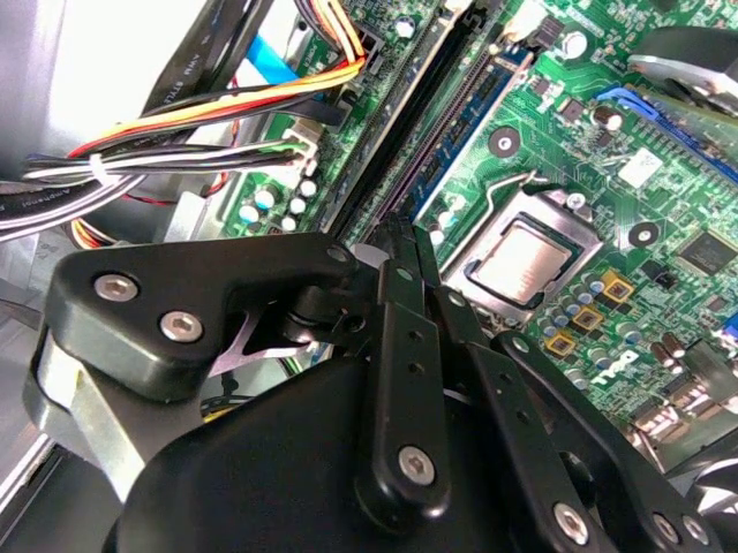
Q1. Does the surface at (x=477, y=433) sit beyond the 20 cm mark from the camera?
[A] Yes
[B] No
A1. [B]

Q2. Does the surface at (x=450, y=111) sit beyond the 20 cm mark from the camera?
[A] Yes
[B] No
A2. [B]

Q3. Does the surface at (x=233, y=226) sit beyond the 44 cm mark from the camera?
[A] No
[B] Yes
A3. [A]

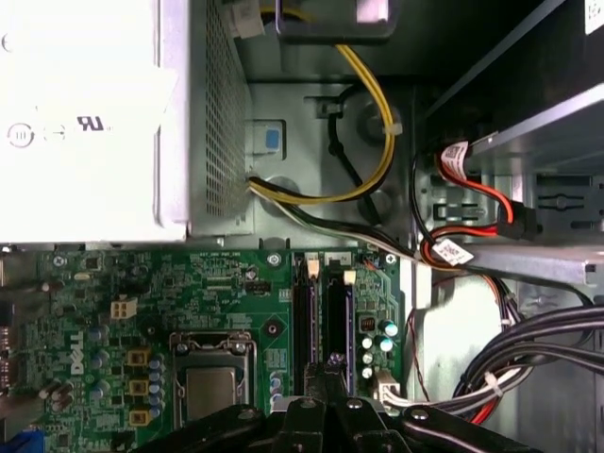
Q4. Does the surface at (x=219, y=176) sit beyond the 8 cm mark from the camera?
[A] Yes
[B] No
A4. [A]

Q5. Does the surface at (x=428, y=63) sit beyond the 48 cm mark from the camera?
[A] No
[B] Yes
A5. [A]

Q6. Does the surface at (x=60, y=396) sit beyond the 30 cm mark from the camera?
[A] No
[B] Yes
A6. [A]

